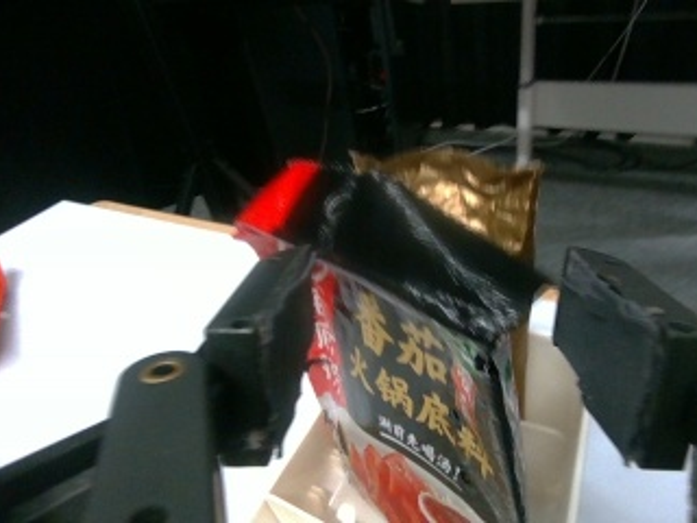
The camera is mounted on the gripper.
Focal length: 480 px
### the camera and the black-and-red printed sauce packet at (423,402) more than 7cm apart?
Yes

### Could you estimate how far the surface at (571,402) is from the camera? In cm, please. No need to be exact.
Depth: 21cm.

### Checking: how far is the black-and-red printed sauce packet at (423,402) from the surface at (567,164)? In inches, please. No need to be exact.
Estimated: 76in.

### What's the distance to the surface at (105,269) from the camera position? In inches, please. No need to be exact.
Somewhere near 22in.

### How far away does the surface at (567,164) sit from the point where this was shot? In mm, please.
I'd say 1818mm.

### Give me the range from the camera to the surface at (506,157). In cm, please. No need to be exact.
It's 191cm away.

